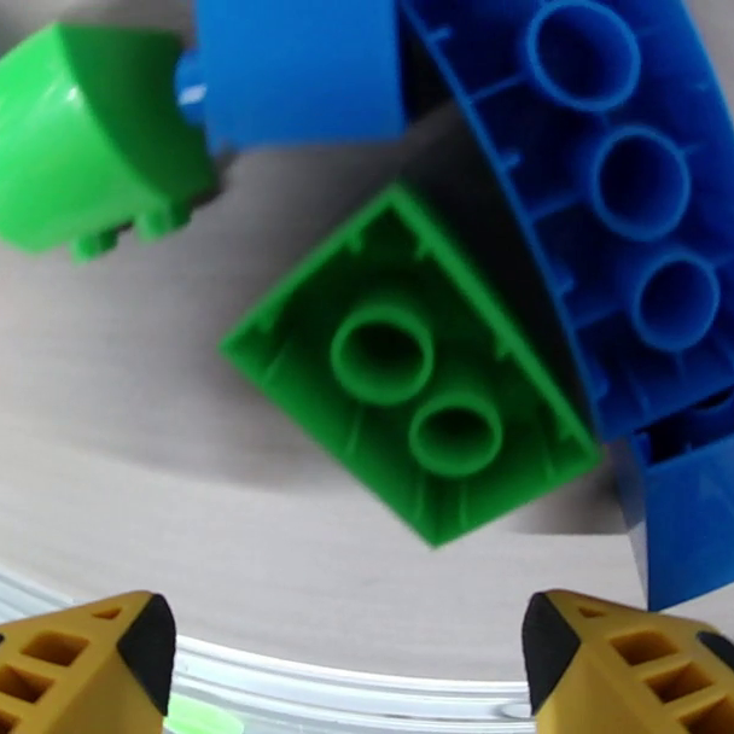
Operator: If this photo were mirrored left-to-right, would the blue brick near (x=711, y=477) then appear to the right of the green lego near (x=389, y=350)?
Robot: No.
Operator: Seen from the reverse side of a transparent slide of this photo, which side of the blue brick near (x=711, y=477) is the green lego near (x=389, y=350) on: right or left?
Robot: Right.
